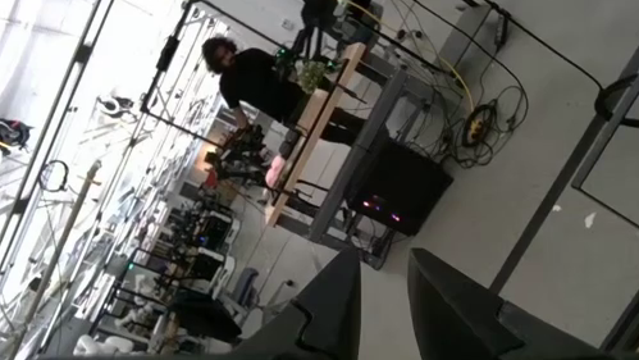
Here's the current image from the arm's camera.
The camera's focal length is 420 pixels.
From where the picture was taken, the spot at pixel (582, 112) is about 179.6cm away.
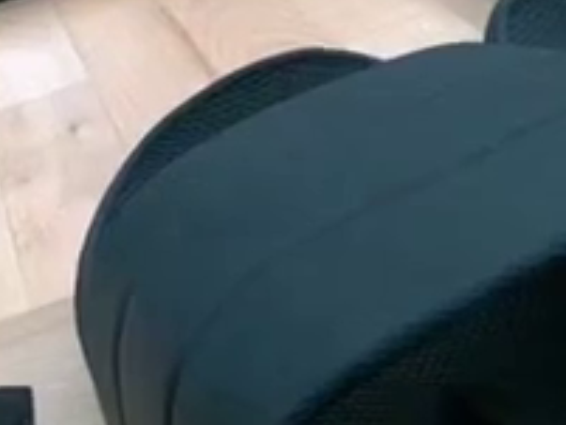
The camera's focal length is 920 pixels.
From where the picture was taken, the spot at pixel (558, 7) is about 21.6cm away.
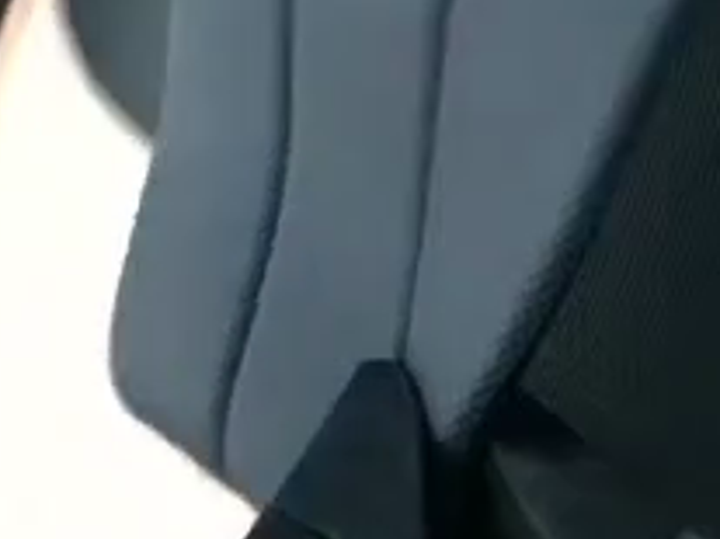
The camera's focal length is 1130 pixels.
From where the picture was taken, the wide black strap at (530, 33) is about 9.9cm away.
